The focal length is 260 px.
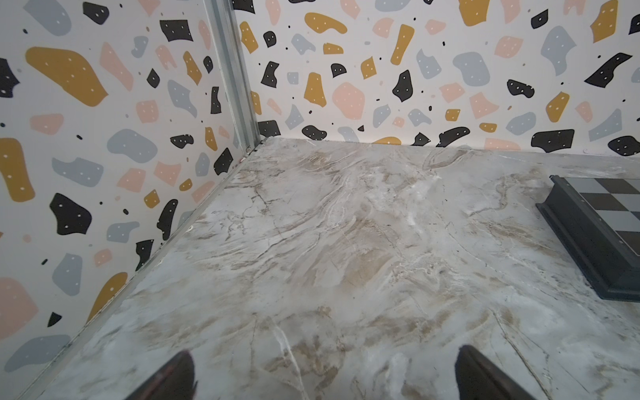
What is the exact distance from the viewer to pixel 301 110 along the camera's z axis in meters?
0.511

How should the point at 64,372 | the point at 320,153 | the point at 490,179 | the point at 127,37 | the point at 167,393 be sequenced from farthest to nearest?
the point at 320,153 → the point at 490,179 → the point at 127,37 → the point at 64,372 → the point at 167,393

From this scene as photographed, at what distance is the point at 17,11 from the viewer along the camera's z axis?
230mm

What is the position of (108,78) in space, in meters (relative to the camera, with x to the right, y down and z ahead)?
(-0.231, -0.124, 0.300)

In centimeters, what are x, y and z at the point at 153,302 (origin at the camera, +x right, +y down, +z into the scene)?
(-15.6, 9.0, 24.7)

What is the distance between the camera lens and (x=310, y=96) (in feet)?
1.611

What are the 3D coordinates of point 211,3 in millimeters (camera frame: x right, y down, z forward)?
(-165, -277, 421)

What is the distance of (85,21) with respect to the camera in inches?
10.91

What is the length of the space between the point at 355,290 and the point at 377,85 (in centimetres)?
34.0

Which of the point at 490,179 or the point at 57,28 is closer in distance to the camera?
the point at 57,28

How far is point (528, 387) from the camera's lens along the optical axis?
0.556 ft

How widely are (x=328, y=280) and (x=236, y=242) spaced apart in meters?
0.118

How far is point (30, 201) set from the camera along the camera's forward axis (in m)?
0.240

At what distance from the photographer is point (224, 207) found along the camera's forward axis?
0.353 metres

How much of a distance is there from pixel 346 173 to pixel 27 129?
1.099 ft

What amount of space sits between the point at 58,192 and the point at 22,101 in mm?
76

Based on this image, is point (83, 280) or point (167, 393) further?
point (83, 280)

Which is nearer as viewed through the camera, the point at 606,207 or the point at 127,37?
the point at 606,207

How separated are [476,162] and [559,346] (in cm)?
26.3

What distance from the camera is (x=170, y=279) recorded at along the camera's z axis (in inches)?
10.49

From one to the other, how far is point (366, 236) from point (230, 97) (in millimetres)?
363

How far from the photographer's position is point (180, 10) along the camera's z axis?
0.382 metres

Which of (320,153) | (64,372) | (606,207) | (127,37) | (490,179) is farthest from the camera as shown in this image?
(320,153)
